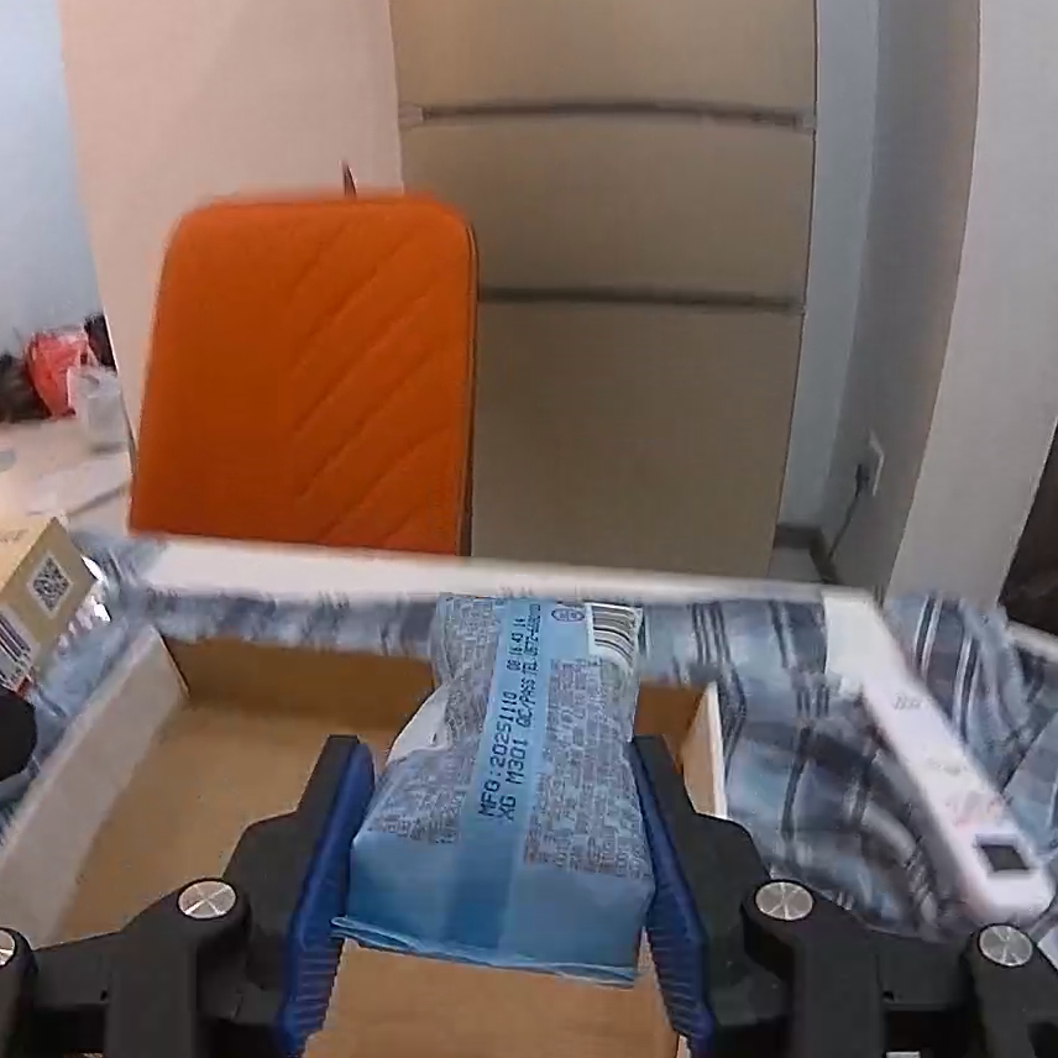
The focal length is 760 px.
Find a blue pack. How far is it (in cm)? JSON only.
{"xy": [508, 789], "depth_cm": 9.7}
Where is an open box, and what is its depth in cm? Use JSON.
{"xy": [372, 1036], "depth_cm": 20.9}
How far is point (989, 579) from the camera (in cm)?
113.1
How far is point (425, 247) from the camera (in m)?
0.50
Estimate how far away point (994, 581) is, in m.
1.13
